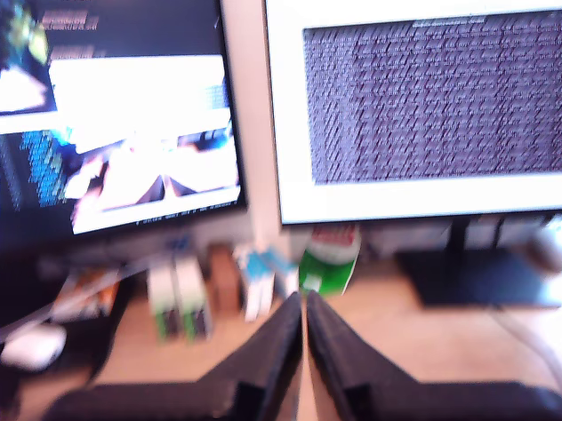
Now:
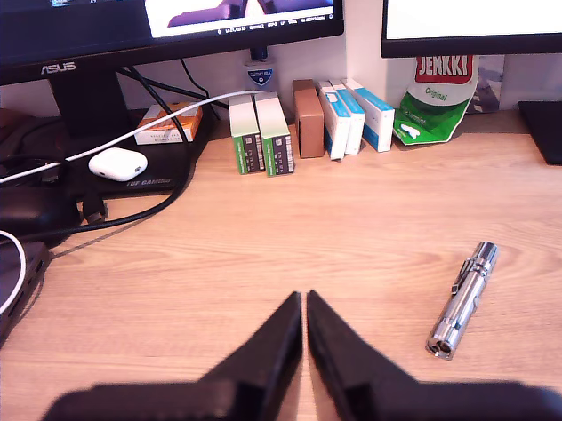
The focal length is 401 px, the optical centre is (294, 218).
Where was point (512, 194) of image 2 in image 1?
[398, 346]
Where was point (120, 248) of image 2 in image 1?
out of view
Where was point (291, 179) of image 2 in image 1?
[209, 345]
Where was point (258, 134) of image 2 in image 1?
[177, 309]
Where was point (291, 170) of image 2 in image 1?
[209, 337]
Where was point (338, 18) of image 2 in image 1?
[242, 201]
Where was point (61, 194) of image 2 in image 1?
out of view
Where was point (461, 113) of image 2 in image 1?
[351, 269]
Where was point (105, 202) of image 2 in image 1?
[18, 396]
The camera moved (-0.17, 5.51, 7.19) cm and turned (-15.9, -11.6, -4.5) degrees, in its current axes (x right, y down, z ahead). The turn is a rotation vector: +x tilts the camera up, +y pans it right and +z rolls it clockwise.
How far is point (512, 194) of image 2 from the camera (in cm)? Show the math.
Same point in image 1: (398, 346)
Lens distortion: small
Without the rotation = (398, 346) rotated by (15.9, 11.6, 4.5) degrees = (476, 246)
Shift in y = 246 − 194 = 52 px
Pixels from centre = 246 − 218 = 28 px
Depth = (focal length × move down − pixels from centre × move ahead) ÷ shift = (401 × 5.51 − 28 × 7.19) ÷ 52 = (2209.51 − 201.32) ÷ 52 = 2008.19 ÷ 52 = 38.6 cm
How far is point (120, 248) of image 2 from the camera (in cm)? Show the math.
Same point in image 1: out of view, so can't triangulate
Estimated depth ≈ 37.4 cm
